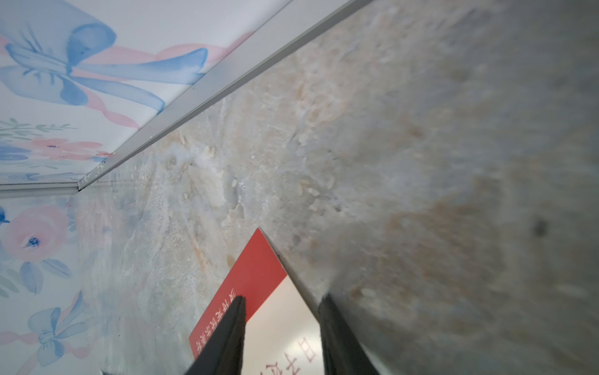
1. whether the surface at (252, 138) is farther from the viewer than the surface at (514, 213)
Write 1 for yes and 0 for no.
1
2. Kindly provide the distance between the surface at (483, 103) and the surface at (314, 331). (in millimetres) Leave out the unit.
98
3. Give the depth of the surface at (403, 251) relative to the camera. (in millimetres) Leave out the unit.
79
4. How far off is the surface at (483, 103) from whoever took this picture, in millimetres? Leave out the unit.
65
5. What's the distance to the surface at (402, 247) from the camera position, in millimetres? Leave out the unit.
79
